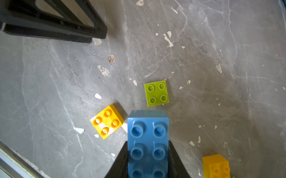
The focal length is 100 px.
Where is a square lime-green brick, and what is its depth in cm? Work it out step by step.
Position in the image: (156, 93)
Endpoints: (145, 95), (167, 91)
Span in the image = √((167 − 145)² + (95 − 91)²) = 22 px
Actual span ≈ 3.2 cm
Distance from the camera = focal length × actual span / span in the image = 100 × 3.2 / 22 = 14.5 cm
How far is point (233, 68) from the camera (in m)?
0.180
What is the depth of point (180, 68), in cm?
16.9
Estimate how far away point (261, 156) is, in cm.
18.4
